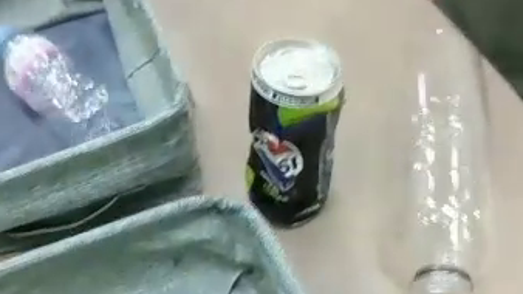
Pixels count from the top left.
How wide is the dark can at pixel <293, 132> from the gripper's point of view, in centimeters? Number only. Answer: 5.4
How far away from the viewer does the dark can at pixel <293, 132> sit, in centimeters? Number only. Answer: 33.6
